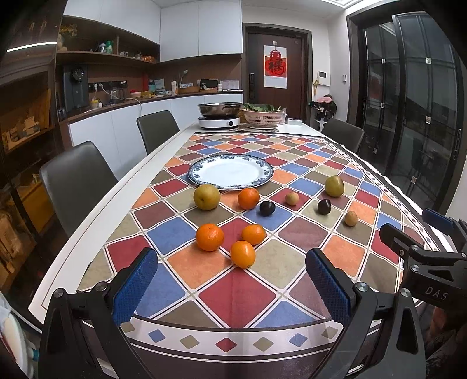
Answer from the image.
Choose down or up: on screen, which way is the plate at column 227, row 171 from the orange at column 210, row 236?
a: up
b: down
a
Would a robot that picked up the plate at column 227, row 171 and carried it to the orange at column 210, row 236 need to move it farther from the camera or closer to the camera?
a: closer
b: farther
a
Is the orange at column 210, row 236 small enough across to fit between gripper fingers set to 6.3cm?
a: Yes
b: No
a
